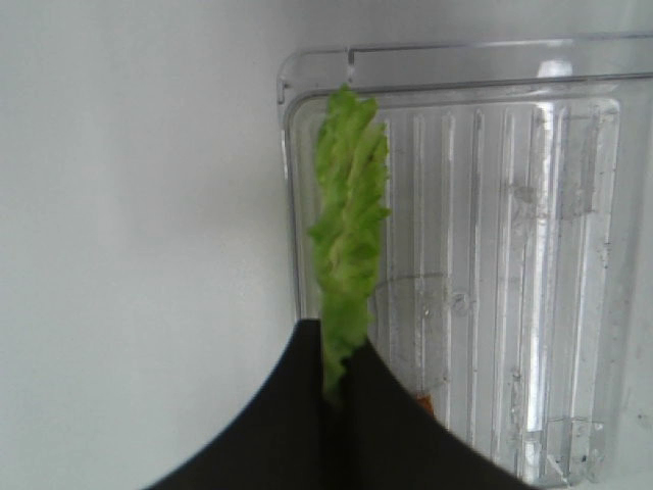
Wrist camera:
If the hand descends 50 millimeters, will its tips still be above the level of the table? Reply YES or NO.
YES.
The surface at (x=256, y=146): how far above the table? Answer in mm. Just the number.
0
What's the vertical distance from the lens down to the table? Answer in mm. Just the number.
192
